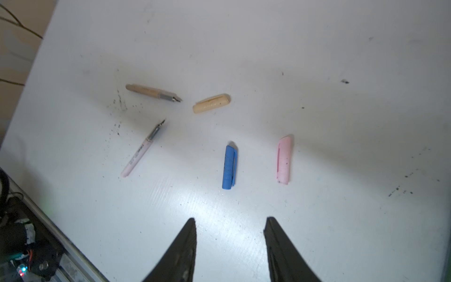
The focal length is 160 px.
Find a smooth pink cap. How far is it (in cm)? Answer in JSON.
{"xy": [284, 160], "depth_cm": 20.5}
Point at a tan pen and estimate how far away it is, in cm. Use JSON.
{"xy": [152, 93], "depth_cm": 27.7}
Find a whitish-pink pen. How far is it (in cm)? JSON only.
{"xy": [141, 152], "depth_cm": 27.4}
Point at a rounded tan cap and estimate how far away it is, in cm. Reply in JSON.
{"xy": [211, 103], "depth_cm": 24.2}
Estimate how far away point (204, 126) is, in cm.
25.1
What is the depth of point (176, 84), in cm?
27.4
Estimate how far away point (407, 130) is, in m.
0.18
